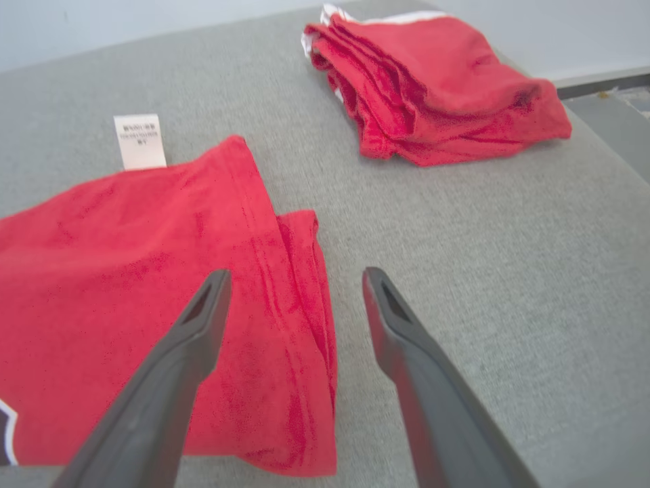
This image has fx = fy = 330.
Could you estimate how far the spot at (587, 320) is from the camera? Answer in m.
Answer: about 0.179 m
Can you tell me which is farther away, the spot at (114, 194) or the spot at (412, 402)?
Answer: the spot at (114, 194)
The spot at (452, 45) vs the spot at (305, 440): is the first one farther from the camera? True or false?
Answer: true
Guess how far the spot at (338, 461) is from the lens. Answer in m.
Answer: about 0.144 m
